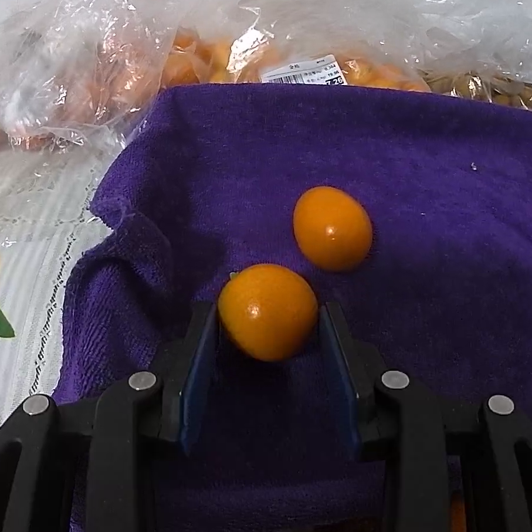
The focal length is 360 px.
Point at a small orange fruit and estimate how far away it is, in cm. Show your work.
Location: (268, 309)
Edge pixels: (225, 286), (307, 335)
Size in the image = √((307 − 225)² + (335 − 286)²) = 96 px
True size ≈ 3.1 cm
Depth = focal length × true size ÷ size in the image = 360 × 3.1 ÷ 96 = 11.6 cm
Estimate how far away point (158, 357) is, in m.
0.088
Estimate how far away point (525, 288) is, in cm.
14.7
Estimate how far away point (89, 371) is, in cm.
8.9
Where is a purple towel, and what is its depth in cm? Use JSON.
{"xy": [480, 294], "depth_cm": 14.6}
